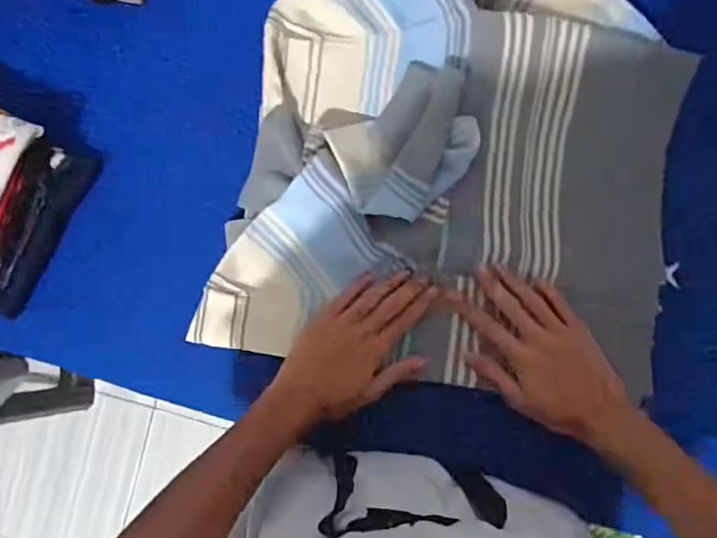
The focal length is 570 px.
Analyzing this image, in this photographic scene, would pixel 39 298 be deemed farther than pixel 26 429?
No

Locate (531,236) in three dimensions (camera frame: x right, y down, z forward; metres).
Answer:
(0.163, -0.031, 0.559)

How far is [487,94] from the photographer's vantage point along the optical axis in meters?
0.553

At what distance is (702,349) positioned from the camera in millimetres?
915

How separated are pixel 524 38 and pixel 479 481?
0.392 metres

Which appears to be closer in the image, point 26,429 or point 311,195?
point 311,195

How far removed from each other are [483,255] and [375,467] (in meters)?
0.218

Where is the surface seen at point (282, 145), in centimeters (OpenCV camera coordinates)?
(-7.4, -11.9, 54.6)

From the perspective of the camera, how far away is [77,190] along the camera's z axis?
1.883 feet

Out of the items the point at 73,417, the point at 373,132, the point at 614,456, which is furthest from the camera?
the point at 73,417

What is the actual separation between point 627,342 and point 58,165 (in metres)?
0.581

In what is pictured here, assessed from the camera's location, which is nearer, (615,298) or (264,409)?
(264,409)

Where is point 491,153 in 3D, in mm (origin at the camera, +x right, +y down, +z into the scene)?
(125, -111, 559)

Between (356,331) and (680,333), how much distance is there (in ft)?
2.152

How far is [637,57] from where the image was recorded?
548mm

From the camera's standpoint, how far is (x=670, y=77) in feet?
1.765

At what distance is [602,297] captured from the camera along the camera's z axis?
58.4cm

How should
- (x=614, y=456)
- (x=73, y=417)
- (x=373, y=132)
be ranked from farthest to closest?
1. (x=73, y=417)
2. (x=373, y=132)
3. (x=614, y=456)

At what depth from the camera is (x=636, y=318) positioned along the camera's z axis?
56.2cm

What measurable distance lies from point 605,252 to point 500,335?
143 mm

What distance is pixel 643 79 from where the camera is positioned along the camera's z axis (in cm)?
55.1

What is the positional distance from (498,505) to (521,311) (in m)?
0.182

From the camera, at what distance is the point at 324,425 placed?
505 mm
